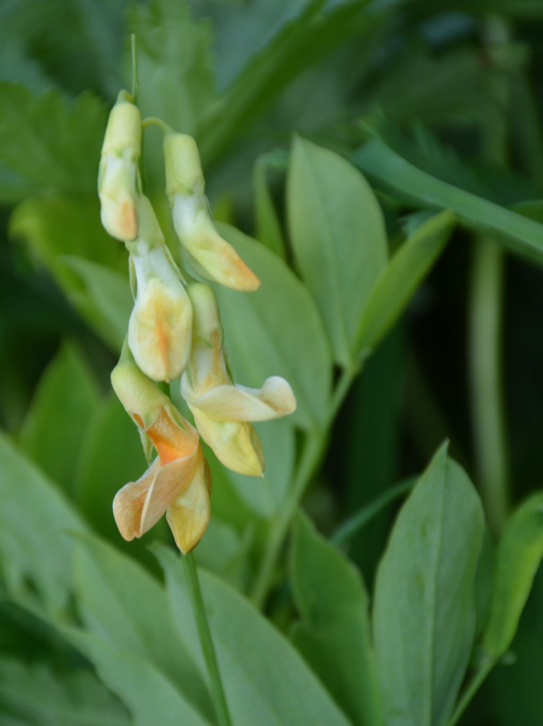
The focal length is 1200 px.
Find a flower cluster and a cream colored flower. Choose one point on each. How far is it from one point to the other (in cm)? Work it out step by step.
Flower cluster: pixel (177, 337), depth ≈ 13.9 cm
Cream colored flower: pixel (167, 470), depth ≈ 13.8 cm
Difference across the image ≈ 1.5 cm
Depth difference = 13.9 - 13.8 = 0.1 cm
Total distance = √(difference across the image² + depth difference²) = √(1.5² + 0.1²) = 1.5 cm
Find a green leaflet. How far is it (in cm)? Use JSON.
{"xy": [335, 240], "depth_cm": 17.7}
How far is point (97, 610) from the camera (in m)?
0.180
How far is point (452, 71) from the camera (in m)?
0.240
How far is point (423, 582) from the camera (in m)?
0.156
